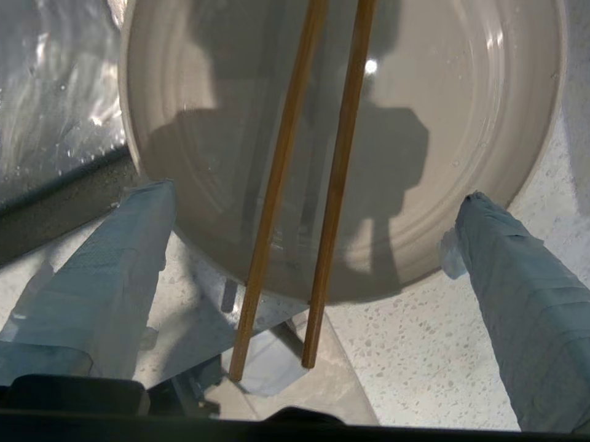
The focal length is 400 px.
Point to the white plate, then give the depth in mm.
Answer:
[437,123], 205 mm

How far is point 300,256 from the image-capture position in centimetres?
19.9

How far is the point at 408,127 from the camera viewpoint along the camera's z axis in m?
0.204

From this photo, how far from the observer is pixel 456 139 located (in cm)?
20.7

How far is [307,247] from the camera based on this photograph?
0.659ft

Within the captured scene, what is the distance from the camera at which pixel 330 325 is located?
0.229 metres

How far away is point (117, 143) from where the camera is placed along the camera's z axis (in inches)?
13.85
